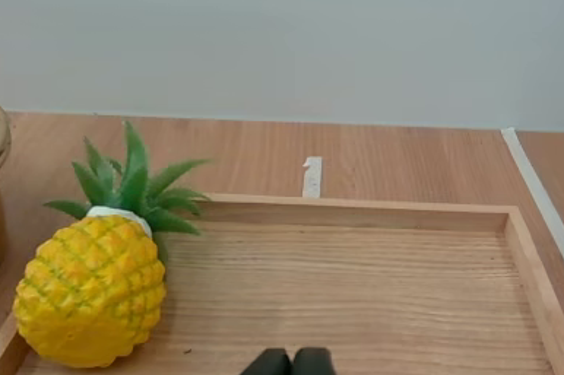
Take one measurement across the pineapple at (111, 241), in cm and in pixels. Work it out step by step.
Real size ≈ 10.7 cm
Edges: (57, 361), (147, 162)
Apparent size = sqrt((147 - 57)^2 + (361 - 162)^2) = 218 px
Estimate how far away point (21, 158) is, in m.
0.41
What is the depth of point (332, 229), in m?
0.34
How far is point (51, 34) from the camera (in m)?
0.43
